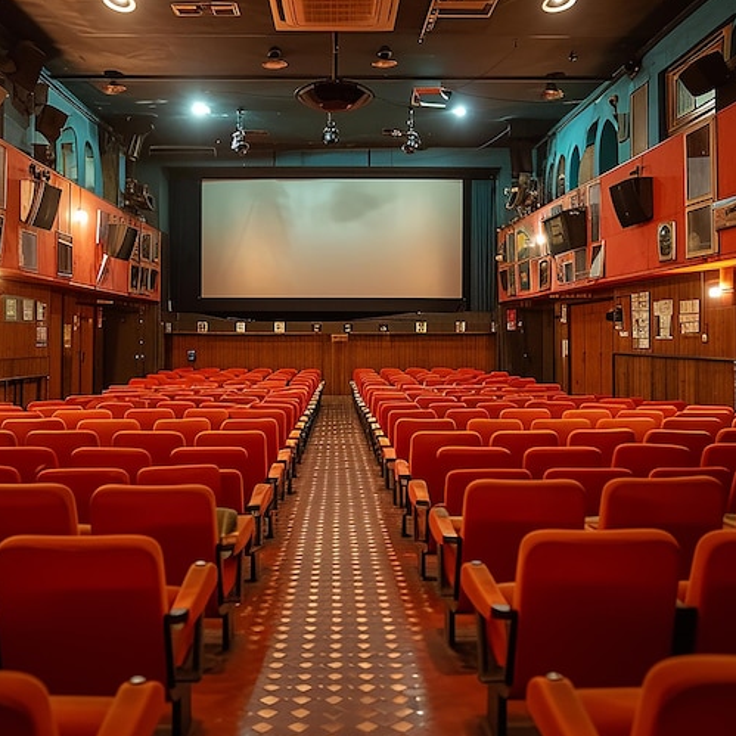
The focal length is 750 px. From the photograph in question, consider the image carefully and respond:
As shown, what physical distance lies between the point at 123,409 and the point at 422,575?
4.20m

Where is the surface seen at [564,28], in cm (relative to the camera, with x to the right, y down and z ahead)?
(281, -486, 1078)

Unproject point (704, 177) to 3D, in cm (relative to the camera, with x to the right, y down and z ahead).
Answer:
(393, -223, 889)

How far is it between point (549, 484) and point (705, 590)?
95 cm

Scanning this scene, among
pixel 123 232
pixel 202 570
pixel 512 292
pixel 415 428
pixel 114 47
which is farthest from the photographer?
pixel 512 292

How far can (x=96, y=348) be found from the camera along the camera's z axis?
55.8 feet

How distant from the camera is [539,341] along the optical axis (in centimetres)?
1863

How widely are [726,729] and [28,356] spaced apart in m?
12.6

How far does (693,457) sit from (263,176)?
15.2 m

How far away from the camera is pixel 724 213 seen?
8333mm

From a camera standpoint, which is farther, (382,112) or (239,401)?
(382,112)

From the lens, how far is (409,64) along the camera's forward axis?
1230cm

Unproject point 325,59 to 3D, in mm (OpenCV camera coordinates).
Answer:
(-695, -4989, 12012)

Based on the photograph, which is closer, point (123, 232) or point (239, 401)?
point (239, 401)

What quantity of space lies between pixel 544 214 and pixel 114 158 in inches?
359

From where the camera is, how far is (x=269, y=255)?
1842 centimetres

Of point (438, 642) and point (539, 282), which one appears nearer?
point (438, 642)

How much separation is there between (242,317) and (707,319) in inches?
470

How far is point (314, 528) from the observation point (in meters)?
5.81

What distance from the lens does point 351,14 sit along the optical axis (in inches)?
315

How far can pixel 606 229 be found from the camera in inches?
461

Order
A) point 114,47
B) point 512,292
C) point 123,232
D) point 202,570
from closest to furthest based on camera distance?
point 202,570 < point 114,47 < point 123,232 < point 512,292

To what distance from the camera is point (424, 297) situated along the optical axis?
61.2 feet
